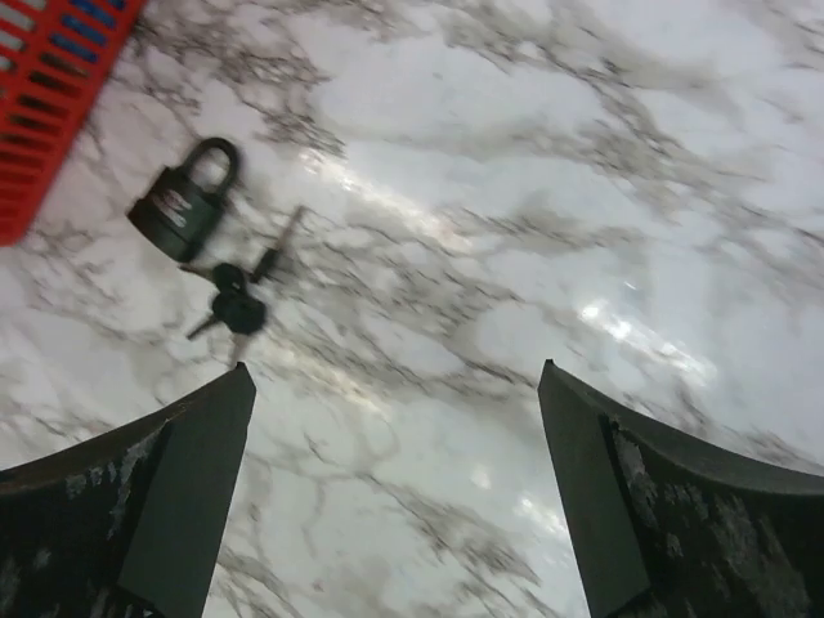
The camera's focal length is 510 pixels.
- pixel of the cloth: not in frame
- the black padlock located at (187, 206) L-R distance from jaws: left 150 mm
